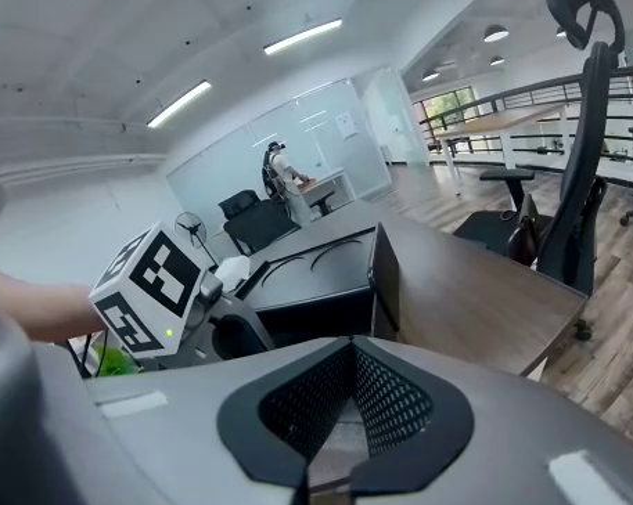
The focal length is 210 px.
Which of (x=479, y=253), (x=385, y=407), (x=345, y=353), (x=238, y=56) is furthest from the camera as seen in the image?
(x=238, y=56)

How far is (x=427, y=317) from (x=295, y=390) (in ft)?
0.63

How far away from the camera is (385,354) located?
0.08m

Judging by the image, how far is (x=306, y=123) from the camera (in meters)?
3.47

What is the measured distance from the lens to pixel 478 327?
161 millimetres

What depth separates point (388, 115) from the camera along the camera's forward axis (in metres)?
3.61

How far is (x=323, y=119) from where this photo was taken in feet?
11.26

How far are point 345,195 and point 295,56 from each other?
2818mm

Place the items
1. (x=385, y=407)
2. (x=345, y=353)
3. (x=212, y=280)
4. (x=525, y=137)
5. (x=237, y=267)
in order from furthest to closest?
(x=525, y=137) > (x=237, y=267) > (x=212, y=280) > (x=345, y=353) > (x=385, y=407)

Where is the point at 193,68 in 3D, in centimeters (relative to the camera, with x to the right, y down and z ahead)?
(-221.4, -296.4, 259.7)

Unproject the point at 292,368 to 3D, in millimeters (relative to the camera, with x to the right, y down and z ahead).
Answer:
(-10, 44, 76)

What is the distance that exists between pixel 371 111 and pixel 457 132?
9.310 ft

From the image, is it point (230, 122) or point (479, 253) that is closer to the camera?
point (479, 253)

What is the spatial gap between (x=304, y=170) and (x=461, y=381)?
13.151 ft

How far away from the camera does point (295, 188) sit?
336.5 centimetres

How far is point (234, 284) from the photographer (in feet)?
2.06

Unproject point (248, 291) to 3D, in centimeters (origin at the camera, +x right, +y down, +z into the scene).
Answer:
(-11.6, 6.6, 35.6)

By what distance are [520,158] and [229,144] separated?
4.75m

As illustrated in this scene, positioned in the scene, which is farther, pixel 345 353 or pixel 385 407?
pixel 345 353

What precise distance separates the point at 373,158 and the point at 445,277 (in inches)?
155.16

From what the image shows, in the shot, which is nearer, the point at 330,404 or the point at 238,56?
the point at 330,404

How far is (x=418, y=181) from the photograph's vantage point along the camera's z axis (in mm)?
3169

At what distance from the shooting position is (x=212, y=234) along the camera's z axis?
13.858 feet
